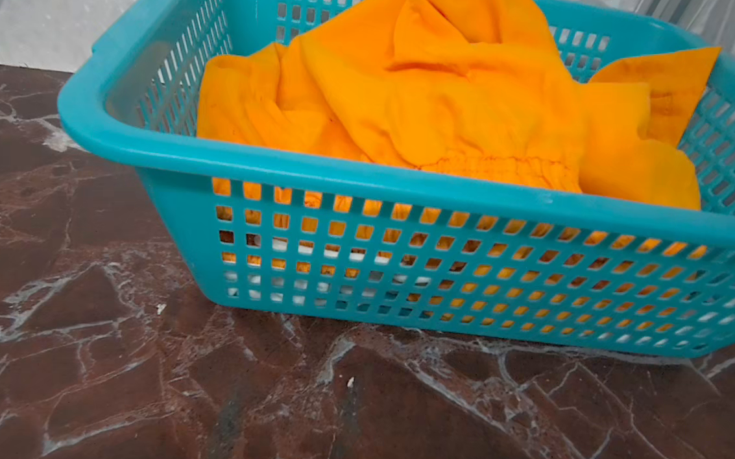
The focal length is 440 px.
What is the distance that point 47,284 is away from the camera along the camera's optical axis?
20.7cm

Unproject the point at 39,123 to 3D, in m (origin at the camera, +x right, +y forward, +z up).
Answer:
(-0.237, 0.305, 0.071)

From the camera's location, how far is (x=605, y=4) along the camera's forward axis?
44.4 centimetres

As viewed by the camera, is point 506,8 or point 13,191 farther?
point 506,8

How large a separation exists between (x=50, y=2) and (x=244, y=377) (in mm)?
368

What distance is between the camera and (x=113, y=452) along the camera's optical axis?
0.512ft

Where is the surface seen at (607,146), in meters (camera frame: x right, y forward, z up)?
(0.121, 0.244, 0.037)

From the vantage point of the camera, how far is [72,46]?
39.0 centimetres

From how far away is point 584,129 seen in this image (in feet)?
0.806

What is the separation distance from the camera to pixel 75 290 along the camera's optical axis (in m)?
0.208

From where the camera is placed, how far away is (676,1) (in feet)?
1.386

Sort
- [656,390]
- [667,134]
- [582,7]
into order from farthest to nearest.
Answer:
[582,7] → [667,134] → [656,390]

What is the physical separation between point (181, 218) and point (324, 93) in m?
0.130

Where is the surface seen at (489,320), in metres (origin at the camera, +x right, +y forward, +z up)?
(0.059, 0.221, -0.044)

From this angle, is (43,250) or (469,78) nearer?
(43,250)

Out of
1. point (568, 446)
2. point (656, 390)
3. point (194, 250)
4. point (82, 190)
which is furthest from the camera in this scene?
point (82, 190)

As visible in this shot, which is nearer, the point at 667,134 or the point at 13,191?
the point at 13,191

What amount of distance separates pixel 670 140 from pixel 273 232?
299 mm

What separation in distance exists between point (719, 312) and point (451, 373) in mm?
121

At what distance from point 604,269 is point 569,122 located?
0.300 ft

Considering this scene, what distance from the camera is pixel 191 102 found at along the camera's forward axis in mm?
228

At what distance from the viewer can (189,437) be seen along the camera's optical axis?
0.548 ft

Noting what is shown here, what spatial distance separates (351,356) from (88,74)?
15.5 cm
